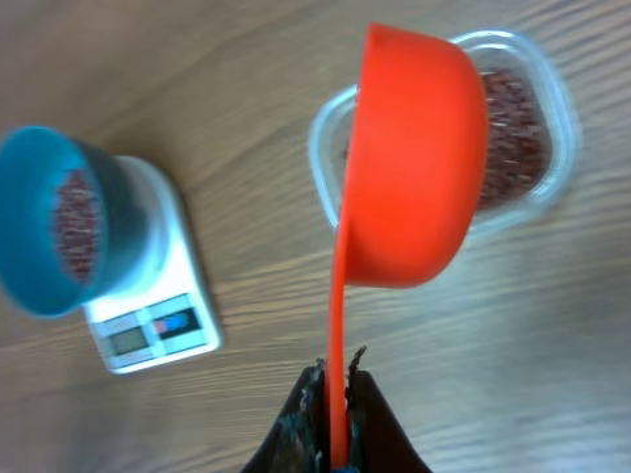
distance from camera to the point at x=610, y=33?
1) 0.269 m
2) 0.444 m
1) 0.269 m
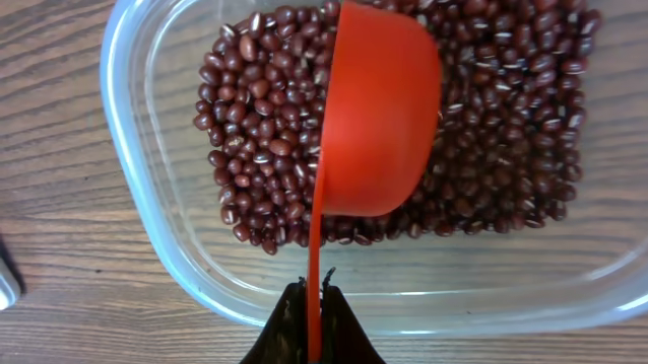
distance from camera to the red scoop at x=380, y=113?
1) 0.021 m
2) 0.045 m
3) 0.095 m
3) 0.095 m
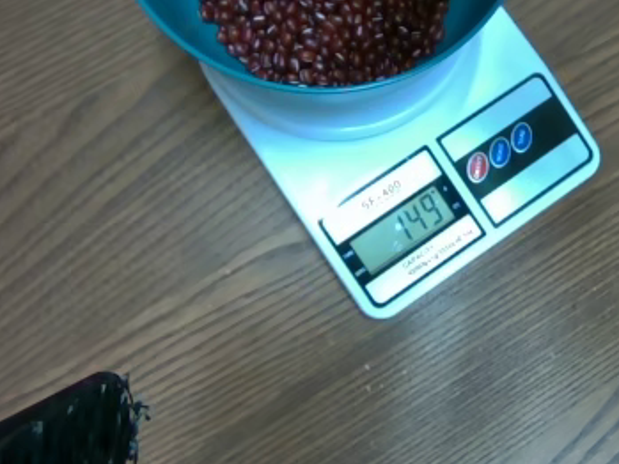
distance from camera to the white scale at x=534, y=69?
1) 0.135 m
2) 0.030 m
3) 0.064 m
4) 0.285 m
4) 0.285 m
